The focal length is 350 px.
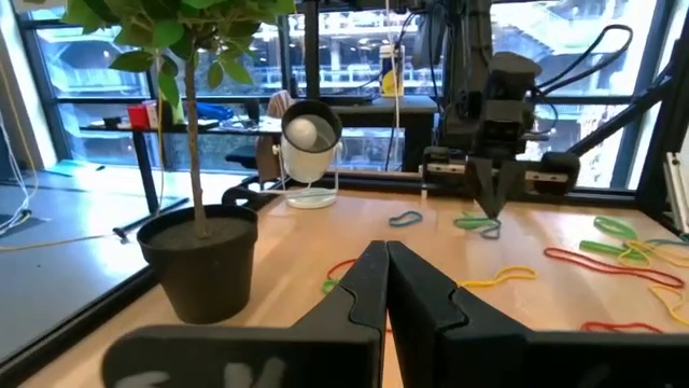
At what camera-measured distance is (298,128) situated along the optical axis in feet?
2.093

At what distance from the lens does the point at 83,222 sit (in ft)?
9.250

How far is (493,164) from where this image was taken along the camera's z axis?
452mm

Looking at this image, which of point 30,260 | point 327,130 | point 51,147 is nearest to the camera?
point 327,130

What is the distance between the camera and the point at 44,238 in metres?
2.552

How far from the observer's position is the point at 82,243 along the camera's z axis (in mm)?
2477

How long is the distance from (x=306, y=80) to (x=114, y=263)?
186.9 cm

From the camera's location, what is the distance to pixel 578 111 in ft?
9.169

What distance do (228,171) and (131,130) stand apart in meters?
1.082

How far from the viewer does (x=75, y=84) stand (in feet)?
12.272

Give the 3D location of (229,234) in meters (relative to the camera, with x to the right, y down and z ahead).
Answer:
(-0.127, 0.039, 0.377)

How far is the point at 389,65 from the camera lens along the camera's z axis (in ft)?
5.024

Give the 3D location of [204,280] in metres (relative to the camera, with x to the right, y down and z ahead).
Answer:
(-0.141, 0.082, 0.343)

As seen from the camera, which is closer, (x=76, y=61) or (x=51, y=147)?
(x=76, y=61)

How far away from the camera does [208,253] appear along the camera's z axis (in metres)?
0.329

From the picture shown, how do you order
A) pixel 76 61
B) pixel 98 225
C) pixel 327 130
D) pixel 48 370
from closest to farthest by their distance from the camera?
pixel 48 370 < pixel 327 130 < pixel 98 225 < pixel 76 61

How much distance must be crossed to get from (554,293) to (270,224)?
43.8cm

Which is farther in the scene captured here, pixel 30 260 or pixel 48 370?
pixel 30 260

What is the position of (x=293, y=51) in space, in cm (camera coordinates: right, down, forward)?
(-47.3, -128.9, 305.3)

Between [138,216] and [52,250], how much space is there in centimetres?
64.2

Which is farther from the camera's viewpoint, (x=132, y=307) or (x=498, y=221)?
(x=498, y=221)

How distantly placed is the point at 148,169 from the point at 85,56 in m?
1.768

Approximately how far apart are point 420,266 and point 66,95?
196.02 inches
